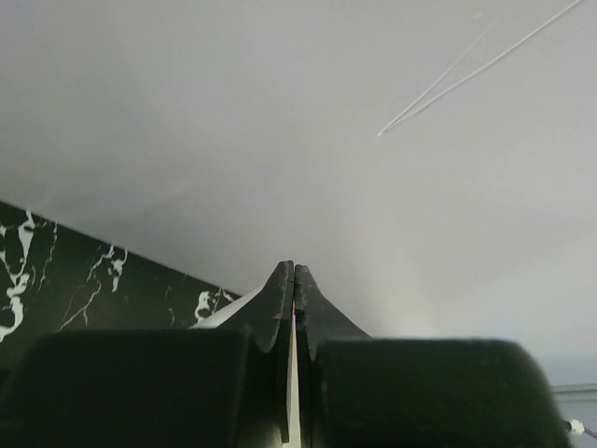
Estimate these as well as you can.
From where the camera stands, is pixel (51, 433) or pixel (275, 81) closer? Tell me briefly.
Going with pixel (51, 433).

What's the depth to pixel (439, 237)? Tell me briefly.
Maybe 0.269 metres.

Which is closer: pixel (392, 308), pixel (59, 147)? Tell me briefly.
Pixel (59, 147) is nearer the lens.

